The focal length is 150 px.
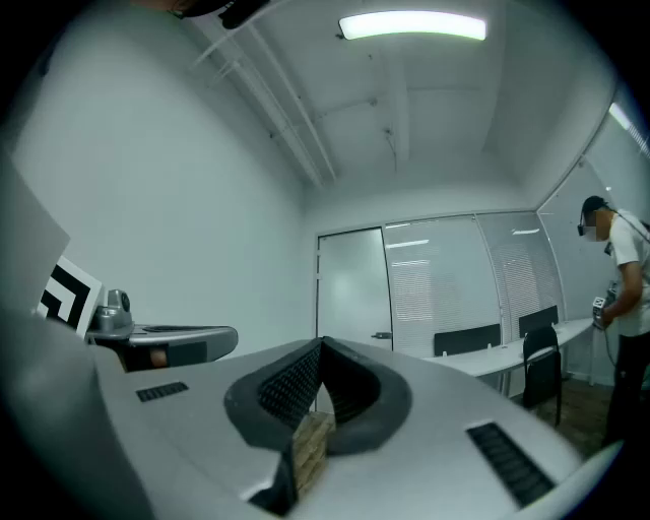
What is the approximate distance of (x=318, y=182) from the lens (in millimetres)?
2304

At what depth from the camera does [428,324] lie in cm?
137.3

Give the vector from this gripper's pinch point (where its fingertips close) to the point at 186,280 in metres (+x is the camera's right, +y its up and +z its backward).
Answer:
(-0.860, -0.076, -0.660)

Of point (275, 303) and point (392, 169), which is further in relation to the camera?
point (392, 169)

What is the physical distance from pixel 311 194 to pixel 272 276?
5.374 ft

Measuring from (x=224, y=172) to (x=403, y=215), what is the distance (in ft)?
6.680

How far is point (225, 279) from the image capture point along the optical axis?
3.453 ft

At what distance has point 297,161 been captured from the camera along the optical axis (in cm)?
217.1

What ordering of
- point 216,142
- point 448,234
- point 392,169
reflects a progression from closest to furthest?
point 216,142
point 448,234
point 392,169

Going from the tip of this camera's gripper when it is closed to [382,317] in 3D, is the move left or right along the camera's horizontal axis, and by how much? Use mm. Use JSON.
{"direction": "right", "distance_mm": 647}

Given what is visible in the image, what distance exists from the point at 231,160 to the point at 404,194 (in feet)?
6.960

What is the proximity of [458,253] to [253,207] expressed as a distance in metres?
2.316

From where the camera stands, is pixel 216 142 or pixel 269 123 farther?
pixel 269 123

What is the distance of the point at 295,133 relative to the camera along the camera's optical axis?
4.933 feet

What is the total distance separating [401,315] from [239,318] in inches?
62.17

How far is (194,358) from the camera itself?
0.094 m

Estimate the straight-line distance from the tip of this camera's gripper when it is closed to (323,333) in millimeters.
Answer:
1836

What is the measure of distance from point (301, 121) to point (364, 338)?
283.2 cm

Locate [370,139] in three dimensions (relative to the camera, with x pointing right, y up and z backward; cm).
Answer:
(69.4, 183.4, -192.5)

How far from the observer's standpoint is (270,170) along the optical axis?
1714 millimetres

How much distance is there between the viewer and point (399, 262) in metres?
1.684

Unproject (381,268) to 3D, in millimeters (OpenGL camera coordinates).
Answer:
(673, -98, -1750)

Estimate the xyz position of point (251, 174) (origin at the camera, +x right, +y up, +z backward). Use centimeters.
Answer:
(-76.8, 90.7, -140.0)

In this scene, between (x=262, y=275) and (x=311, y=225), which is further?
(x=311, y=225)

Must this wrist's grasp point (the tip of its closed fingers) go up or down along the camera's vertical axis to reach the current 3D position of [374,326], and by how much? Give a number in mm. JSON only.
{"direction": "down", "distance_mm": 680}

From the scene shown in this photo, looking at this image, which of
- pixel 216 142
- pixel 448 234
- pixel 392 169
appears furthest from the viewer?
pixel 392 169

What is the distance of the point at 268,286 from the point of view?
1.487 meters
